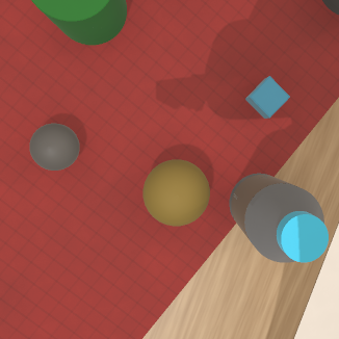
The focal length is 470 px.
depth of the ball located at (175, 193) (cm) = 37.9
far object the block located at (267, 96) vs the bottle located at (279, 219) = block
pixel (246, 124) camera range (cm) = 43.2
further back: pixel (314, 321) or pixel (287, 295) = pixel (314, 321)
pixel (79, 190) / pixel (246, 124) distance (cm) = 16.2
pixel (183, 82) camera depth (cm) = 42.9
